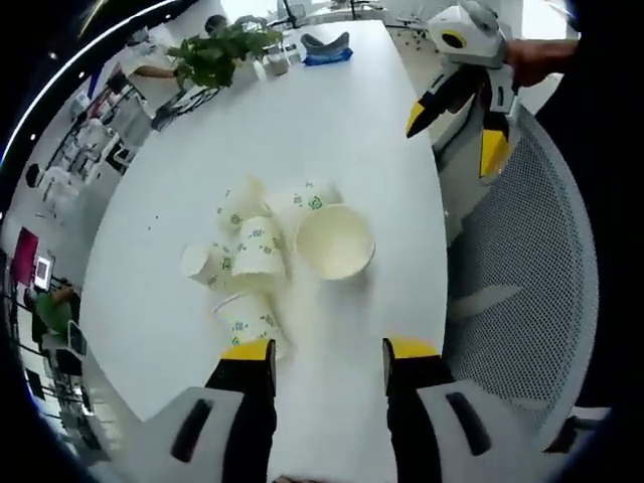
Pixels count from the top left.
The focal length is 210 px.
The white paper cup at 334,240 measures 2.8 in across.
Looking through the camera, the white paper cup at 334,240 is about 8.0 in away.
